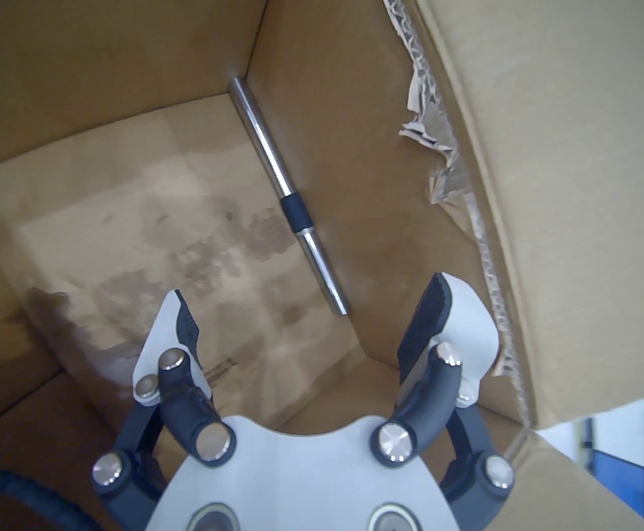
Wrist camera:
Comparing how far the black-banded steel rod at pixel [280, 180] and point [313, 15] are from the camera, the farther is the black-banded steel rod at pixel [280, 180].
The brown cardboard box at pixel [126, 60] has a depth from the camera of 0.129 meters.
The z-distance from the camera to point [468, 455] is 0.068 meters.
The distance between the lens and point [216, 241] is 0.202 meters.
The range from the camera to point [408, 413] is 0.063 meters.
Between point [374, 492] and point [168, 189], the one more in the foreground is point [374, 492].
The straight-line distance between point [408, 413] and the brown cardboard box at pixel [126, 60] is 0.220 meters.
The range from the camera to point [356, 516] is 0.049 meters.
